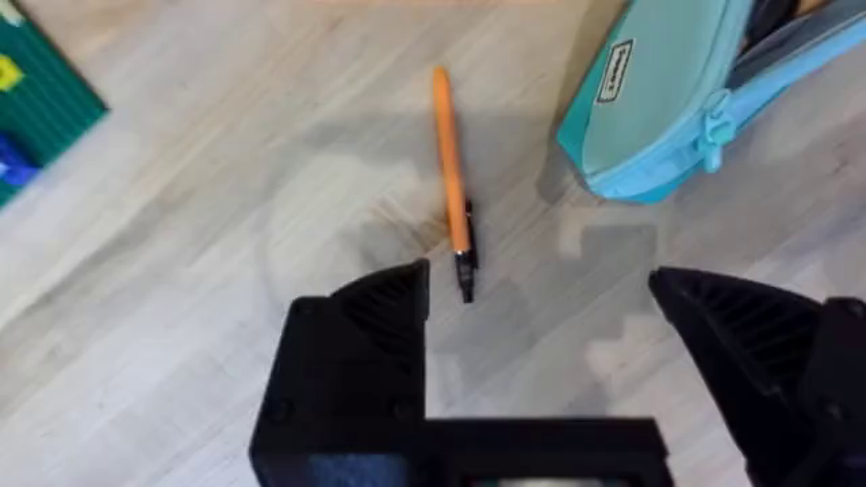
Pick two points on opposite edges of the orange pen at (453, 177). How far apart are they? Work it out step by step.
Physical size ≈ 15.4 cm
Edge pixels: (438, 65), (470, 302)
Size in the image = √((470 − 438)² + (302 − 65)²) = 239 px
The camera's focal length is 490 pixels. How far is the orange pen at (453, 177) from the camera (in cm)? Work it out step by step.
Distance from the camera = focal length × physical size / size in the image = 490 × 15.4 / 239 = 31.6 cm
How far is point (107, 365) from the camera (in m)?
0.33
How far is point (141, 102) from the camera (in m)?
0.33
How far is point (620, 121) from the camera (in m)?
0.26
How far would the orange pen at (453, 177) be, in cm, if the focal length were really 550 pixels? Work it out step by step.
Distance from the camera = focal length × physical size / size in the image = 550 × 15.4 / 239 = 35.4 cm
